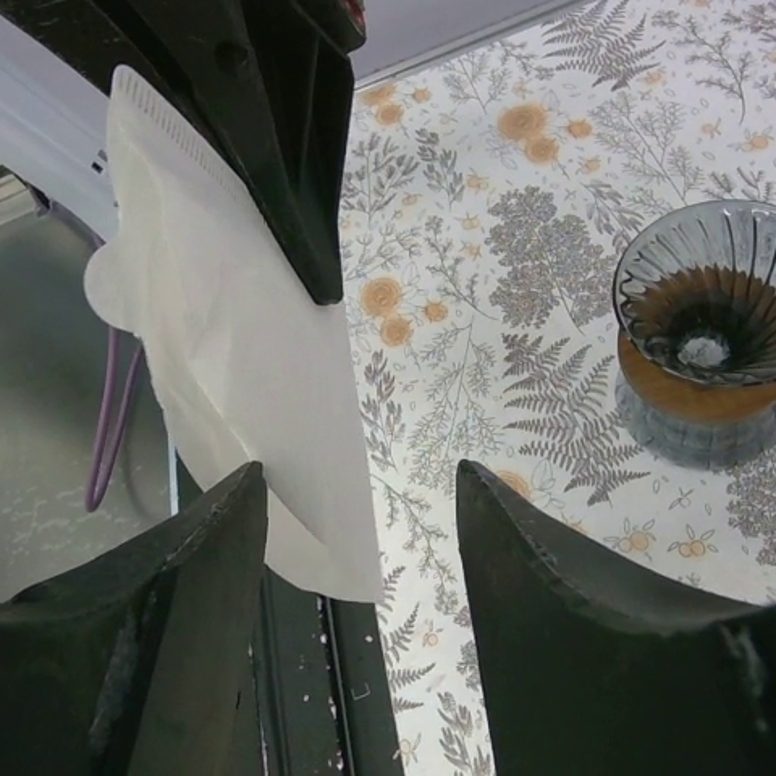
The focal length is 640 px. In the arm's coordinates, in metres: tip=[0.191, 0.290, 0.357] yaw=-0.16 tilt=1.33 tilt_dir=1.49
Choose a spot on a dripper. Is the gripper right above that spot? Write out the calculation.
Dripper: pixel (721, 309)
Going straight down, the gripper lands at: (507, 623)
Error right in the image ≈ 0.155 m
Error up in the image ≈ 0.160 m
Image right, in the arm's axes = (cos(yaw), sin(yaw)) = (cos(-0.16), sin(-0.16)) = (0.987, -0.159)
Image up, in the arm's axes = (-sin(yaw), cos(yaw)) = (0.159, 0.987)
Move = error right × image right + error up × image up = 0.155 × (0.987, -0.159) + 0.160 × (0.159, 0.987) = (0.178, 0.133) m
Goal = tip + move = (0.191, 0.290) + (0.178, 0.133) = (0.369, 0.423) m
Distance to move = √(0.178² + 0.133²) = 0.222 m
Lined up (within 0.02 m)? 0.222 ≥ 0.02, so no
